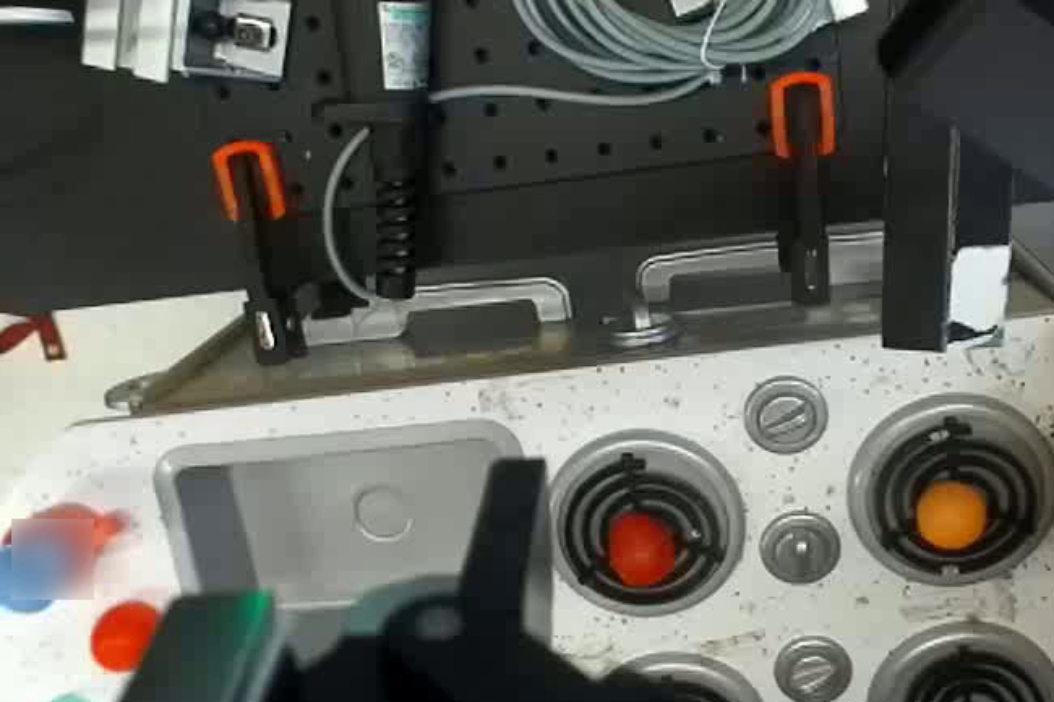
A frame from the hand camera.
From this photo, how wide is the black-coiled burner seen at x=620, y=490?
10.6 cm
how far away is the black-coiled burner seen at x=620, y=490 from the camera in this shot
76.8 cm
